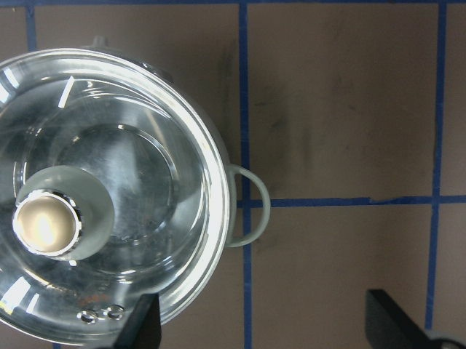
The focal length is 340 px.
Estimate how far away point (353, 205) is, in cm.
41.9
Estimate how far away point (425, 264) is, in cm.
43.3
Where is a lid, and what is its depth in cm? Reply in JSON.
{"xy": [95, 241], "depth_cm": 25.1}
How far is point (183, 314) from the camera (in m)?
0.429
